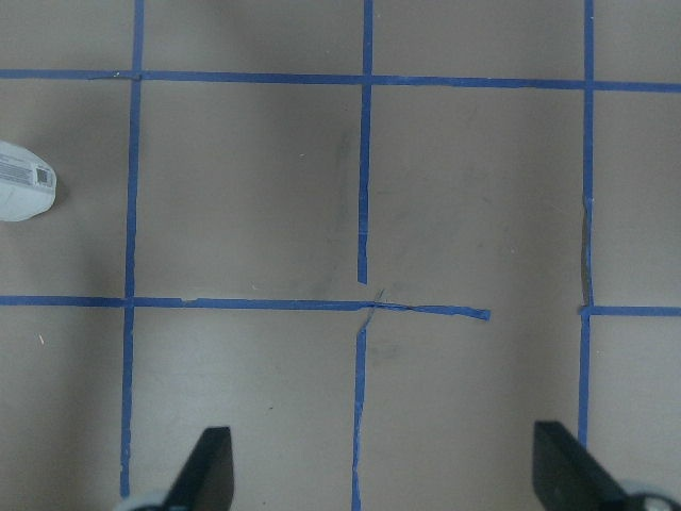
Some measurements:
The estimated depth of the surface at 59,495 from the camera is 51.7 cm.
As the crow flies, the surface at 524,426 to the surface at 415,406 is 11.7 cm.
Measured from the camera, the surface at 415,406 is 52.1 cm away.
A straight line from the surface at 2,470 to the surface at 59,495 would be 6.5 cm long.
